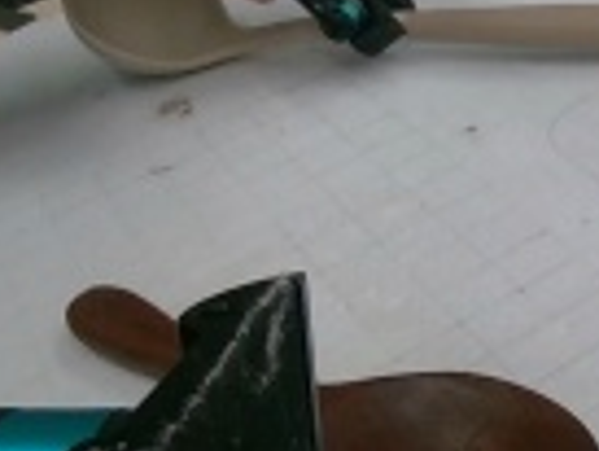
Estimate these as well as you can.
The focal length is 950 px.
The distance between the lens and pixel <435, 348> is 0.300m.
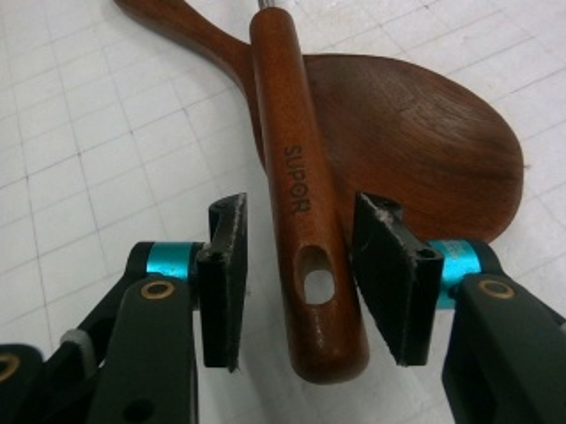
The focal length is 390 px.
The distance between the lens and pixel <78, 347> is 0.063m.
